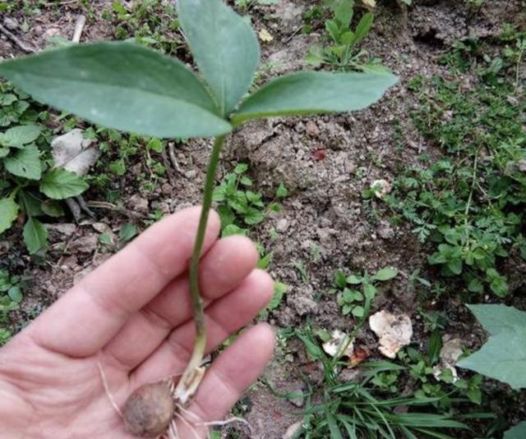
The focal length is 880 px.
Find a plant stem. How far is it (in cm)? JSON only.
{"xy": [196, 293], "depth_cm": 28.1}
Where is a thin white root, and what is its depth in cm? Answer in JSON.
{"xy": [108, 390], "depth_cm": 29.2}
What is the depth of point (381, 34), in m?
0.419
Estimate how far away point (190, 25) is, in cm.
24.6
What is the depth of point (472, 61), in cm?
41.8
